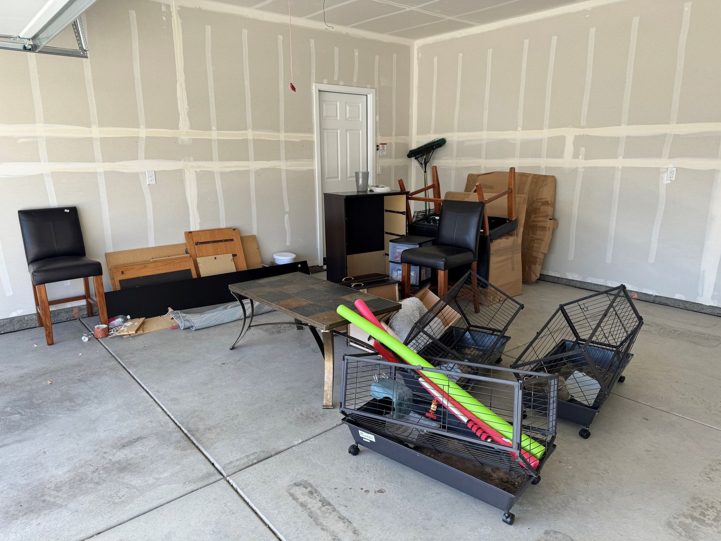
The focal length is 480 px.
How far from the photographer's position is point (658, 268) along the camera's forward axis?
4.49 metres

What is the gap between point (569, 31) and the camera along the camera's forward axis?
4781mm

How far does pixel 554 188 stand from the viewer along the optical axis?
5.09m

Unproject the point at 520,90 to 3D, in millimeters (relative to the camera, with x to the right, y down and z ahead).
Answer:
(1761, -1979, 5242)

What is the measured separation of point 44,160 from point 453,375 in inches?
151

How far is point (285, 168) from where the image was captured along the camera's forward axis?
529 cm

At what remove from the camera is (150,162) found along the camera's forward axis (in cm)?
445

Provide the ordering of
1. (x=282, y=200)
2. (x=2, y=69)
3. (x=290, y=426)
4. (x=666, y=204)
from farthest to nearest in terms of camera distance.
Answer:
(x=282, y=200) → (x=666, y=204) → (x=2, y=69) → (x=290, y=426)

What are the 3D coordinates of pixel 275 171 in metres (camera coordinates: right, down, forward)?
(-0.93, -1.08, 5.22)

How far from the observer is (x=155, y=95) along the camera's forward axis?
4391 mm

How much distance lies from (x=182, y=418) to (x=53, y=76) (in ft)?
10.2

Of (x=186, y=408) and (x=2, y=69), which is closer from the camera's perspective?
(x=186, y=408)

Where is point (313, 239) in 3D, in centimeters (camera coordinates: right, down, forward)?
(-56, -36, 566)

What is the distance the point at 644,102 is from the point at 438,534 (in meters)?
4.31

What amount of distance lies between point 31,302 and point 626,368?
4645 millimetres

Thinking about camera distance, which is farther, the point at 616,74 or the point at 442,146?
the point at 442,146

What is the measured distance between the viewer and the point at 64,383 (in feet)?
9.91

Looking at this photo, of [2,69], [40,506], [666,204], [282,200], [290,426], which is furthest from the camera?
[282,200]

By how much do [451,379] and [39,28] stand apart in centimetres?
319

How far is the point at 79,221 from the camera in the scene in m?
4.05

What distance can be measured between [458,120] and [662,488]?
475 cm

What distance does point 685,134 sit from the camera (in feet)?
13.7

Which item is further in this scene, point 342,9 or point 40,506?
point 342,9
